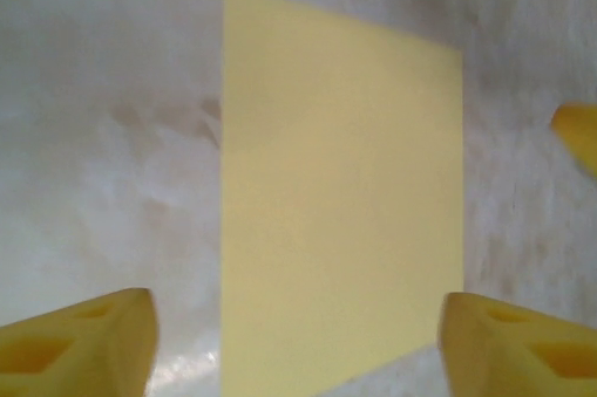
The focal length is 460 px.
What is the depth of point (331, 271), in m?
0.240
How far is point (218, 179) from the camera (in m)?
0.198
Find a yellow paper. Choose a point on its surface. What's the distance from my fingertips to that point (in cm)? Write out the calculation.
Where the fingertips would meet: pixel (298, 313), depth ~ 9.4 cm
Yellow paper: pixel (343, 107), depth ~ 24.7 cm
Ahead = object depth - fingertip depth = 24.7 - 9.4 = 15.3 cm
Right of the fingertips ~ 2.5 cm
Down from the fingertips ~ -5.5 cm
Straight-line distance = sqrt(ahead**2 + right**2 + down**2) = sqrt(15.3**2 + 2.5**2 + (-5.5)**2) = 16.4 cm
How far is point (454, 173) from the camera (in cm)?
31.7
